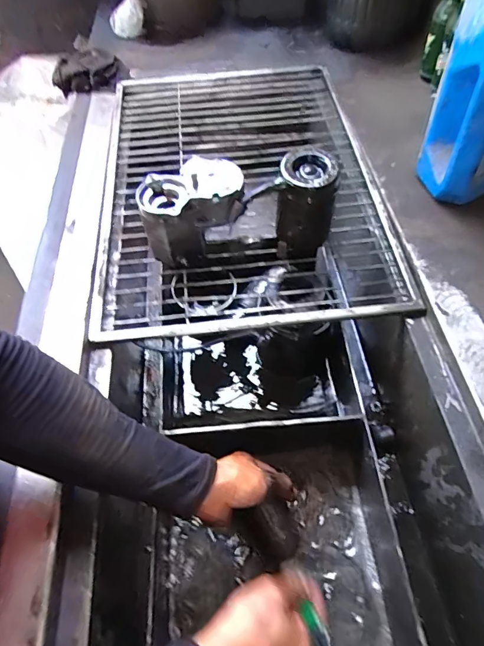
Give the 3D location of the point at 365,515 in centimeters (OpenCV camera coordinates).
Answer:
(16.5, 25.6, 55.6)

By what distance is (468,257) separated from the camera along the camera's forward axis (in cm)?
57.0

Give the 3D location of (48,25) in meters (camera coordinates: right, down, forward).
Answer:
(-0.624, -0.959, 1.343)

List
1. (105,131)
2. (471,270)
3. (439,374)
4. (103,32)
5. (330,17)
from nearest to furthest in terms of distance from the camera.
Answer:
(439,374), (471,270), (105,131), (330,17), (103,32)

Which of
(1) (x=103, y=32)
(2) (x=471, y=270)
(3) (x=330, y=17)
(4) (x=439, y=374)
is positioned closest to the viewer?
(4) (x=439, y=374)

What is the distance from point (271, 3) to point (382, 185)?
26.65 inches

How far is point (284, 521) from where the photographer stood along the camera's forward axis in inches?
19.62

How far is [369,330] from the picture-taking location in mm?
762

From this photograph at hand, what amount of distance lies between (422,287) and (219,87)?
0.60 m

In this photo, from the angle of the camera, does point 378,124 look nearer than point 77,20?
Yes

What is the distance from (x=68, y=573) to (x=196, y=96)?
83.1 centimetres

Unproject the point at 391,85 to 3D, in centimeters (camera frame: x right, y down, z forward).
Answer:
(29.7, -47.3, 83.2)

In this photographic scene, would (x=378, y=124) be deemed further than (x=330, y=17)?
No

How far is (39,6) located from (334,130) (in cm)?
116.0

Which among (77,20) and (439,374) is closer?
(439,374)

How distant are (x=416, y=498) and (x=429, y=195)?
0.44m

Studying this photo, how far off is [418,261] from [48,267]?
509 mm

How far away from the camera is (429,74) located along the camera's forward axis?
794 millimetres

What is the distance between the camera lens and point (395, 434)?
2.011ft

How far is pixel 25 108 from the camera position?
1.22m

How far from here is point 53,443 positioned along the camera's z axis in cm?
36.7

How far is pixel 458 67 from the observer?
1.657 feet

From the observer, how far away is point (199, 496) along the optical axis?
17.08 inches
